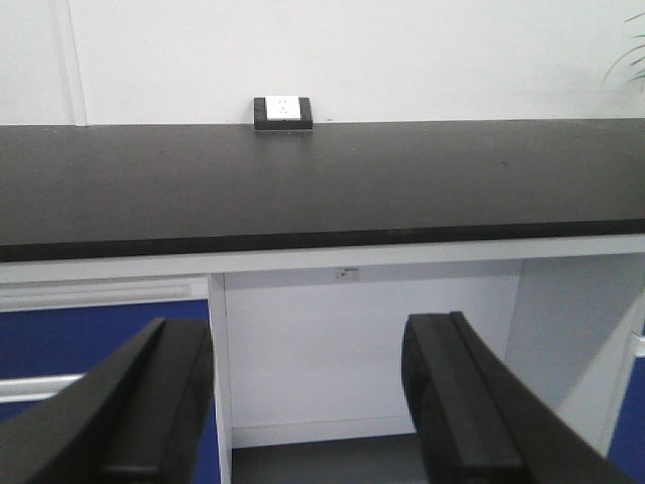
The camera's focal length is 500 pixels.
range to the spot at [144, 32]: 1.17 m
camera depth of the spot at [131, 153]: 0.98 m
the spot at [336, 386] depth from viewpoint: 1.23 m
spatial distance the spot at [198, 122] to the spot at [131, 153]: 0.31 m
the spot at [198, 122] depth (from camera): 1.27 m
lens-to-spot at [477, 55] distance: 1.30 m
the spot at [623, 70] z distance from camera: 1.37 m
